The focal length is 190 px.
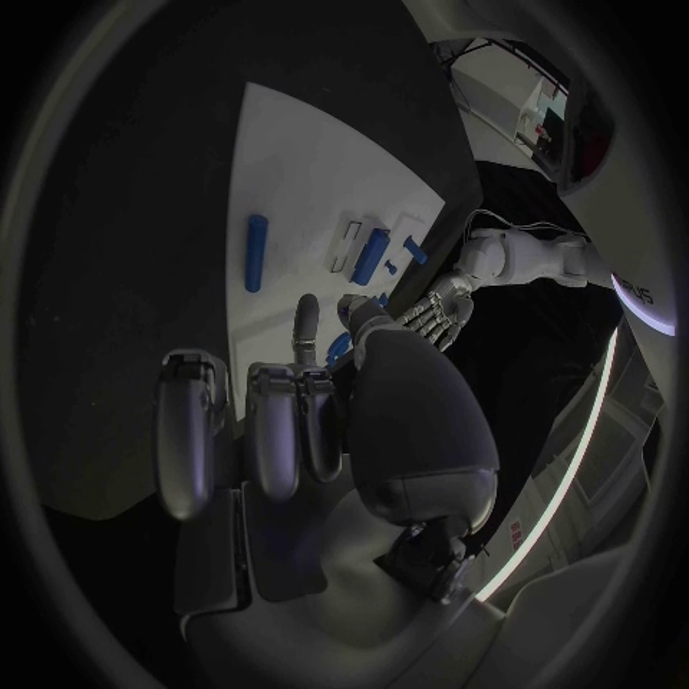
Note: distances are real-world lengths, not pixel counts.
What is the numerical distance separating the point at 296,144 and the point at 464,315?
0.421m

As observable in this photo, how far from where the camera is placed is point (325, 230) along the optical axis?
17.6 cm

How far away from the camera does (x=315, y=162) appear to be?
120mm

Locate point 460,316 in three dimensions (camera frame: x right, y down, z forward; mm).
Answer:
(274, -51, 390)

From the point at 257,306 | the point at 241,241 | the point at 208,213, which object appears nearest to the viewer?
the point at 208,213

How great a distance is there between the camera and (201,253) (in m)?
0.109

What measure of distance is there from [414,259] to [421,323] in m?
0.122

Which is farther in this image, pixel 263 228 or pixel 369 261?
pixel 369 261

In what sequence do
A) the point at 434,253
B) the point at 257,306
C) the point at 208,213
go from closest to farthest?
1. the point at 208,213
2. the point at 257,306
3. the point at 434,253

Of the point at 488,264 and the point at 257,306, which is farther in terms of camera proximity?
the point at 488,264

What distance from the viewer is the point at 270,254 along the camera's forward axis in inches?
6.01

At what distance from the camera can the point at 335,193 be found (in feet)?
0.499

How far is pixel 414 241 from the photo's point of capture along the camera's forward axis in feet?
0.982

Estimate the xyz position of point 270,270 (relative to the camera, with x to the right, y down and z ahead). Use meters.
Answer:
(-0.063, -0.054, 0.164)

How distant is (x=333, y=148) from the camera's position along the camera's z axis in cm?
12.0

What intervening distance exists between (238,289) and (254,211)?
0.058 meters

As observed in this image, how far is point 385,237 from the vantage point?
0.209 metres

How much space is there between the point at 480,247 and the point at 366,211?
12.94 inches

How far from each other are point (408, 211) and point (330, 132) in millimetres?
183

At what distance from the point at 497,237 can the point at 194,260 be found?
56.6cm

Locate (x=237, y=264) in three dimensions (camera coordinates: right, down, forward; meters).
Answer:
(-0.081, -0.050, 0.136)

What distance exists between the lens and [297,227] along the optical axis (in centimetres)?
15.3

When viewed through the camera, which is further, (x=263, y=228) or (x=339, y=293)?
(x=339, y=293)
